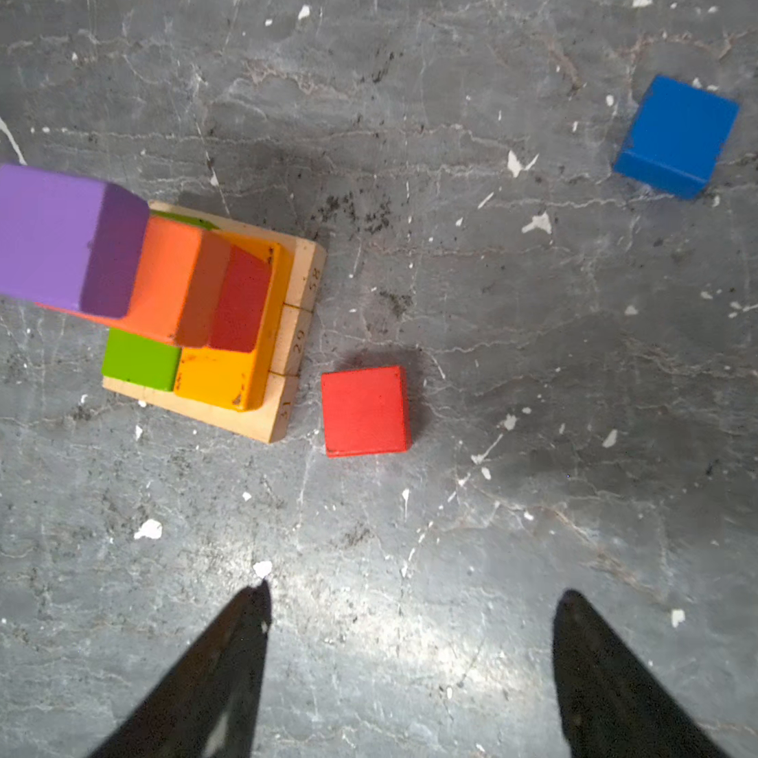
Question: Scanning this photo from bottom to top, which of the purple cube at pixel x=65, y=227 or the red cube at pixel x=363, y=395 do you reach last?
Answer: the purple cube

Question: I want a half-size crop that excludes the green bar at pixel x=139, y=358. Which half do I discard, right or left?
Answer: left

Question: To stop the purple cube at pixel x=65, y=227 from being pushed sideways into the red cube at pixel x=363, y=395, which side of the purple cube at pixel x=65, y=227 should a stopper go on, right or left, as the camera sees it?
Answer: right

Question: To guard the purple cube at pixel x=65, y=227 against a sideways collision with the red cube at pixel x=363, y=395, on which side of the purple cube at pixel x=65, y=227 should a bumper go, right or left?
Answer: right

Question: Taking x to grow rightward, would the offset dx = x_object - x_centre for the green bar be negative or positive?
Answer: negative

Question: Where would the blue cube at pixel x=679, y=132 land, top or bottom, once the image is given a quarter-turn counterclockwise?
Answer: top

